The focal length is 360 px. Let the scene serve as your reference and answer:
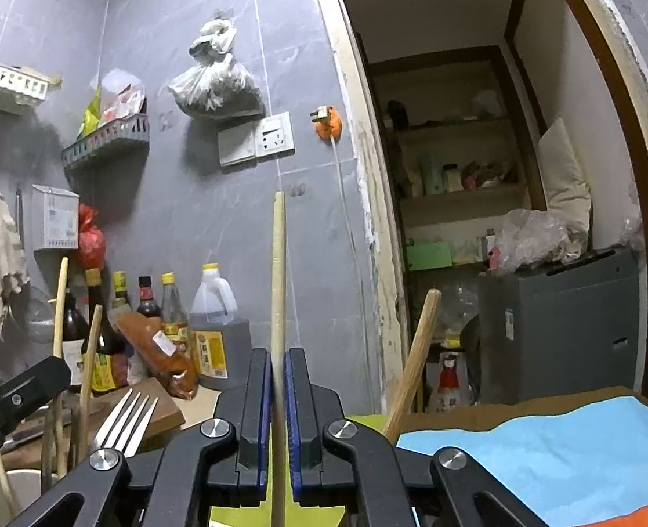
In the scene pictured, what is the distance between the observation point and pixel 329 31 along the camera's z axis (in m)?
0.675

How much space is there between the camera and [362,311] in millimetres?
671

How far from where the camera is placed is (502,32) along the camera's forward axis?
1539 millimetres

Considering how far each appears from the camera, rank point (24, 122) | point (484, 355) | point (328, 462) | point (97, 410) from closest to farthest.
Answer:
point (328, 462) < point (97, 410) < point (24, 122) < point (484, 355)

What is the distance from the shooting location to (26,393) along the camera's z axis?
0.340ft

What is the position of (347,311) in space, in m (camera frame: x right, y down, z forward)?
(0.046, 0.091, 0.678)

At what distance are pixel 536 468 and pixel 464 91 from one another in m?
2.028

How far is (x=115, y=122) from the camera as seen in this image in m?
0.684

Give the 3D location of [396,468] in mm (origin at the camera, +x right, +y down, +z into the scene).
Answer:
(17, 44, 68)

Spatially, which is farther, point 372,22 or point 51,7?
point 372,22

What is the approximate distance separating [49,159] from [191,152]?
0.413 metres

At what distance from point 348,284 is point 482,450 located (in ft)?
1.384

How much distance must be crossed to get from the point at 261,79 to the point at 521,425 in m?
0.785

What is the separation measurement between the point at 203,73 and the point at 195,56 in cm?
6.2

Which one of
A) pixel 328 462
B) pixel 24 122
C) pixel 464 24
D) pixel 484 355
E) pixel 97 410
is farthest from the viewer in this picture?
pixel 464 24

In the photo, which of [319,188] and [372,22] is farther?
[372,22]

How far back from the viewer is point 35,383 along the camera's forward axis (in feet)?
0.366

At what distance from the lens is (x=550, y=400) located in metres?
0.367

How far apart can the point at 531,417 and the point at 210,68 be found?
32.46 inches

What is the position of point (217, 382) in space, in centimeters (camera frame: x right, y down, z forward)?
(-20.0, 23.1, 63.7)

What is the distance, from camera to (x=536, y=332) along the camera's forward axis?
886 mm

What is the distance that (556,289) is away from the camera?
2.871ft

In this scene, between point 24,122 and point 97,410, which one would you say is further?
point 24,122
